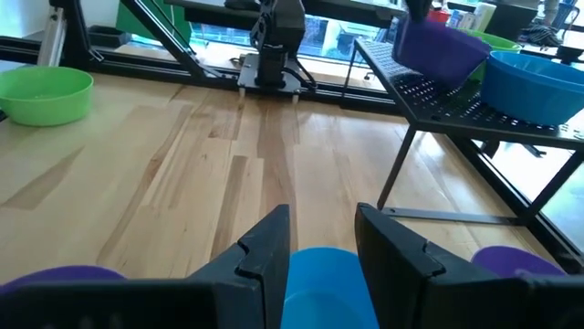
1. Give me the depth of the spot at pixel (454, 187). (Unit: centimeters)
44.9
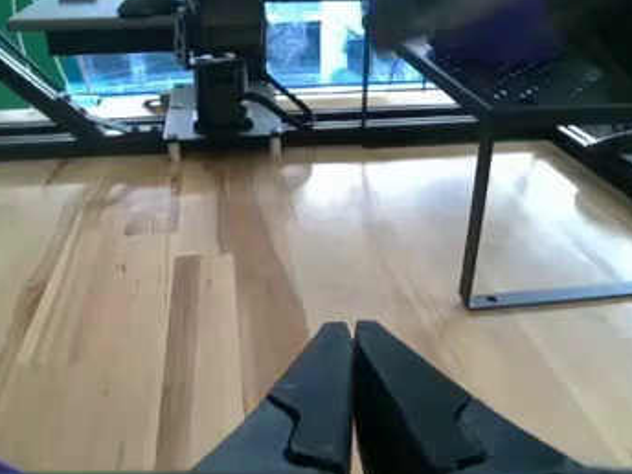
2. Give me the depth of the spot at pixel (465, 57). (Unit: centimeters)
42.9
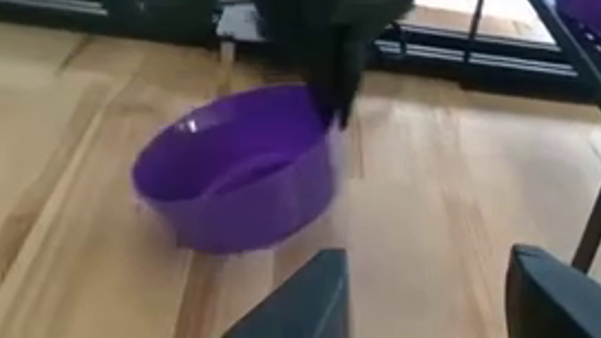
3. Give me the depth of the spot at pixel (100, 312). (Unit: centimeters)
36.0
